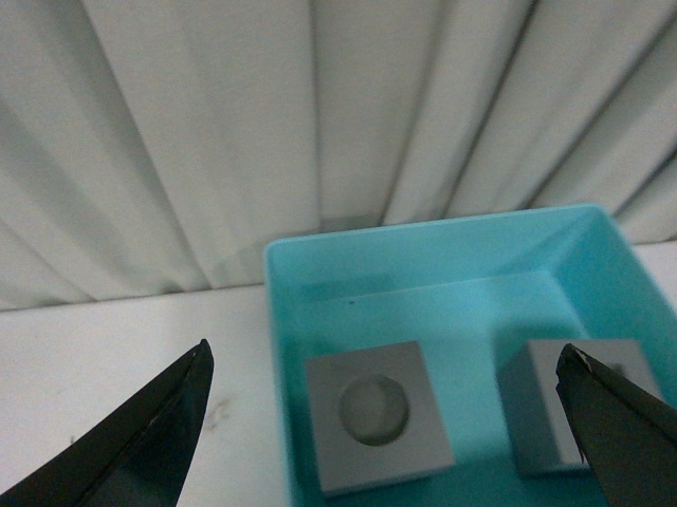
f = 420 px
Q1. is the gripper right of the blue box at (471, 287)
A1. no

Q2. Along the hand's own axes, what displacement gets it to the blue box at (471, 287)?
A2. 13.0 centimetres to the right, 17.5 centimetres down and 28.7 centimetres forward

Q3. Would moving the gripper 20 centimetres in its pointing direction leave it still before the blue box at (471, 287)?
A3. yes

